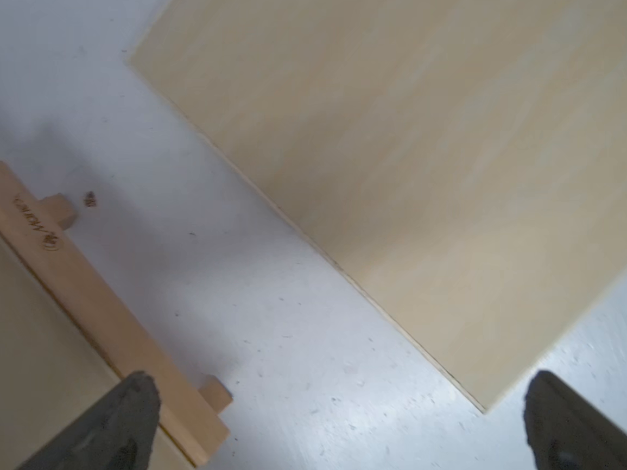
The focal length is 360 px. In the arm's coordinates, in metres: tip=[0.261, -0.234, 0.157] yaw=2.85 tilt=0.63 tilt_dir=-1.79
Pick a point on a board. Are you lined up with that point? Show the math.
Board: at (481, 63)
Where the gripper would land if lowered vertically: (323, 329)
Gap right in the image ≈ 0.104 m
Gap up in the image ≈ 0.160 m
Image right, in the arm's axes = (cos(yaw), sin(yaw)) = (cos(2.85), sin(2.85)) = (-0.958, 0.287)
Image up, in the arm's axes = (-sin(yaw), cos(yaw)) = (-0.287, -0.958)
Move = gap right × image right + gap up × image up = 0.104 × (-0.958, 0.287) + 0.160 × (-0.287, -0.958) = (-0.146, -0.123) m
New position = tip + move = (0.261, -0.234) + (-0.146, -0.123) = (0.115, -0.357) m
Distance to move = √((-0.146)² + (-0.123)²) = 0.191 m
Lined up (within 0.02 m)? 0.191 ≥ 0.02, so no
